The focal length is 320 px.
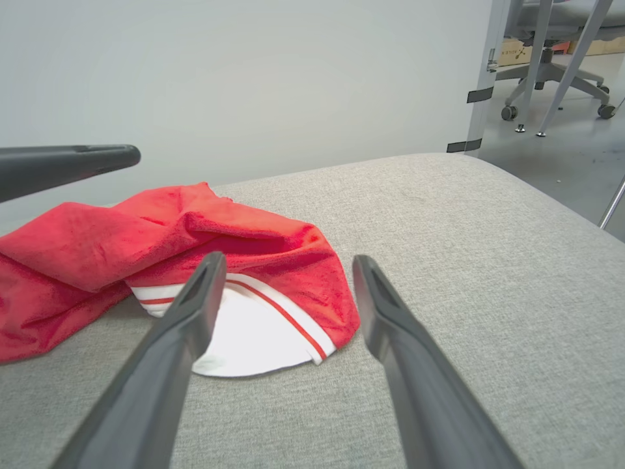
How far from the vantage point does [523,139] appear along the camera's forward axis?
1.480 metres

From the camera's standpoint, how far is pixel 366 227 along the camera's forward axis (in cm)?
31.1

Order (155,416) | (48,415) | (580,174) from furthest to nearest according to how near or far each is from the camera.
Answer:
(580,174)
(48,415)
(155,416)

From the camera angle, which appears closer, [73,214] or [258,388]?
[258,388]

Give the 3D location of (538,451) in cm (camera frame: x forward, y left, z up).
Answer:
(15.8, -10.8, -10.4)

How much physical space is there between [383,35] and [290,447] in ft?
1.880

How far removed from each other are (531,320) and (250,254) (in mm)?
189

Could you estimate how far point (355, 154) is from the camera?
630mm

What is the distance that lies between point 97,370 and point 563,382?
279mm

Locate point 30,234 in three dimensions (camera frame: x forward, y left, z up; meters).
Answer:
(0.219, 0.216, 0.000)

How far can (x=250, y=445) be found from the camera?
16.2 centimetres

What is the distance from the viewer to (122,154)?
155 millimetres

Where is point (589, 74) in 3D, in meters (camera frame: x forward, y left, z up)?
(1.514, -1.257, 0.727)

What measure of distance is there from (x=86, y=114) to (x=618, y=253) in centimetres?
69.8

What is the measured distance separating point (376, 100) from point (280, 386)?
527mm

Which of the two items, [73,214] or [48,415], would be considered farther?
[73,214]

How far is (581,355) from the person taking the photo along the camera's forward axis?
0.197 m

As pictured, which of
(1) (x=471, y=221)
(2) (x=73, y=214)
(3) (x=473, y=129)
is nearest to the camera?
(2) (x=73, y=214)

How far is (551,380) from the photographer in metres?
0.185

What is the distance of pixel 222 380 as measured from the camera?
0.619 feet

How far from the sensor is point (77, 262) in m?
0.203

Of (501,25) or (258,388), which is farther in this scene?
(501,25)

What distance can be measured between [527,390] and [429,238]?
0.455 feet
